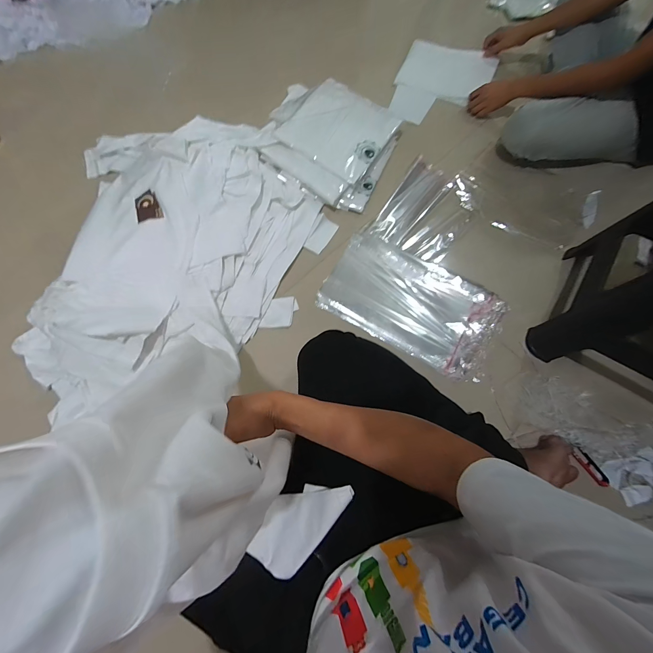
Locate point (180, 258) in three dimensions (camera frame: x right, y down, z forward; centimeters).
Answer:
(-34.1, -16.1, 70.8)

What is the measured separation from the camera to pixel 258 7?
48.97 inches

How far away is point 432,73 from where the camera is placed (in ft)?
3.433

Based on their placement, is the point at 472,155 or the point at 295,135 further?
the point at 472,155

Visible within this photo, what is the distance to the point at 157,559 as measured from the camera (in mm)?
120

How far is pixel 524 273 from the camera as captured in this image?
887 millimetres

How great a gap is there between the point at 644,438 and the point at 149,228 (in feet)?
3.910

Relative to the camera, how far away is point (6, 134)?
945 mm

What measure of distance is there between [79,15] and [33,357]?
1.288 m

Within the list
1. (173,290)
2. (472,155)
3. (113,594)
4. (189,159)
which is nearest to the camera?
(113,594)

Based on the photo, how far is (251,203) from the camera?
0.772m

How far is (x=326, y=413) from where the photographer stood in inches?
16.17

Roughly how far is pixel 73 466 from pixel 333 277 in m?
0.703

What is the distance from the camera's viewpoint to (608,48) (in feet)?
2.809

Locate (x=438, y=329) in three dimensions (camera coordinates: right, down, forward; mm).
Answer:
(266, 4, 741)

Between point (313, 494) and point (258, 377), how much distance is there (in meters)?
0.287

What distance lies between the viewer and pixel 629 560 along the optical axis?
0.699 feet

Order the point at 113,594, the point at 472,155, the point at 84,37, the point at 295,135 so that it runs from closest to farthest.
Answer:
1. the point at 113,594
2. the point at 295,135
3. the point at 472,155
4. the point at 84,37

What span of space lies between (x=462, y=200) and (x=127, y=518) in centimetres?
95.5

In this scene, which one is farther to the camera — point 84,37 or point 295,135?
point 84,37

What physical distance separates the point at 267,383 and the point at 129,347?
0.293 meters

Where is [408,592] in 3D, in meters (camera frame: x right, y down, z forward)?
(0.082, 0.266, 0.315)

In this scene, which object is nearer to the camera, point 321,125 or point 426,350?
point 426,350
